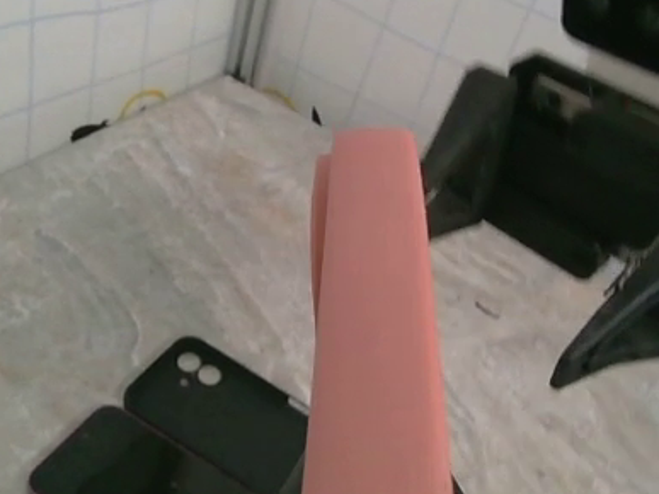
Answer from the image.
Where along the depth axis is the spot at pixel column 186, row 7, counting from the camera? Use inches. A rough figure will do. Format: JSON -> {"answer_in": 28}
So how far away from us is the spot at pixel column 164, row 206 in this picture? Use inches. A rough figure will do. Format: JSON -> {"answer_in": 23}
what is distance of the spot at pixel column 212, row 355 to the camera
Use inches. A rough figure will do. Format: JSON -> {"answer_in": 19}
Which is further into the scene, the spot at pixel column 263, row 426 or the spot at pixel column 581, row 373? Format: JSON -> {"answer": "spot at pixel column 263, row 426"}
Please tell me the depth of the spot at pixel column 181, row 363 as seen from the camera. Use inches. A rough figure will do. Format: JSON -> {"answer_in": 19}
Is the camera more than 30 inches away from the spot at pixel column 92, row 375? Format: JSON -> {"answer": false}
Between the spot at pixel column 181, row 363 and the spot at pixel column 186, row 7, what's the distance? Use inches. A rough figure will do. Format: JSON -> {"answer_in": 16}
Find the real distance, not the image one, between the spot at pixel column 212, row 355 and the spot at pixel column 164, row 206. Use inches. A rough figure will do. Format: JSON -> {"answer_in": 7}
